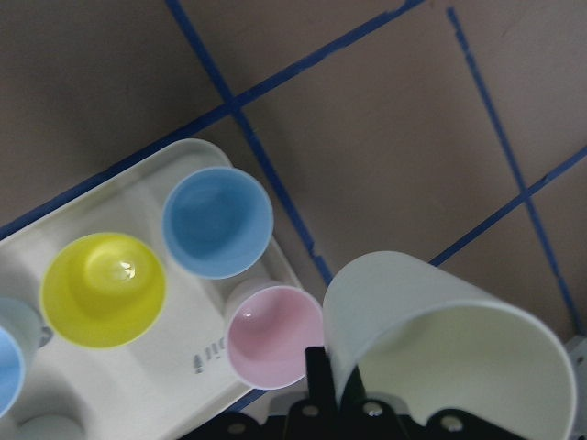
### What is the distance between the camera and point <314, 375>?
~0.136 m

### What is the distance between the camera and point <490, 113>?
~0.455 m

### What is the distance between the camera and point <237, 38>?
~0.372 m

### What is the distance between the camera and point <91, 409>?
~0.355 m

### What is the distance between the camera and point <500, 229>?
~0.470 m

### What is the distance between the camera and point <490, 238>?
~0.468 m

